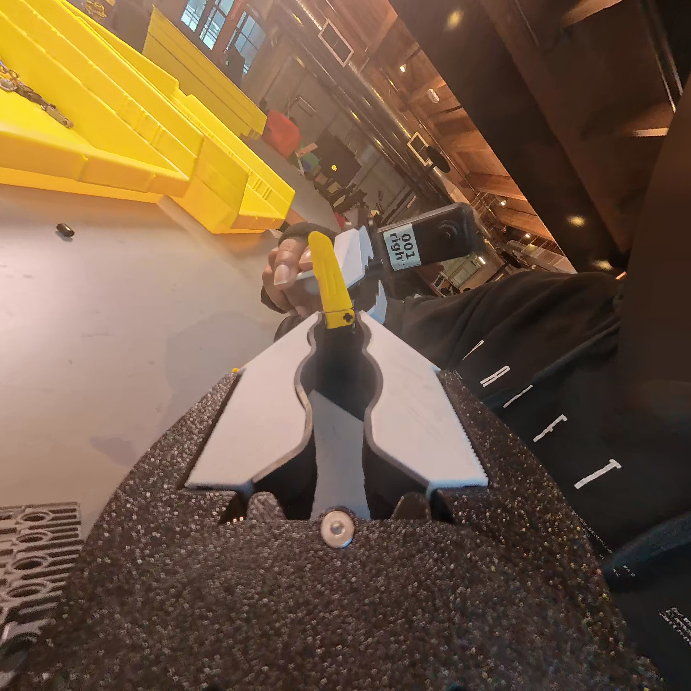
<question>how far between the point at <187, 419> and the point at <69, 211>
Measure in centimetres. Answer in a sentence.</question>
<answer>Between the point at <187, 419> and the point at <69, 211>, the distance is 29.8 centimetres.</answer>
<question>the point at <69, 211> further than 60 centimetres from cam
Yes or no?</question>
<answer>No.</answer>
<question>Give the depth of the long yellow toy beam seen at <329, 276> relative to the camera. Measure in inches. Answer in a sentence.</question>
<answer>Seen from the camera, the long yellow toy beam seen at <329, 276> lies at a depth of 5.7 inches.</answer>
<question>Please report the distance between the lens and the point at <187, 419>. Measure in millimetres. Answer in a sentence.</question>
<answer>From the viewpoint of this photo, the point at <187, 419> is 78 millimetres away.</answer>
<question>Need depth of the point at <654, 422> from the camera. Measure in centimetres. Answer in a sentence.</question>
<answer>The point at <654, 422> is at a depth of 21.0 centimetres.</answer>
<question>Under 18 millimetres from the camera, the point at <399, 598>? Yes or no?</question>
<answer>No.</answer>
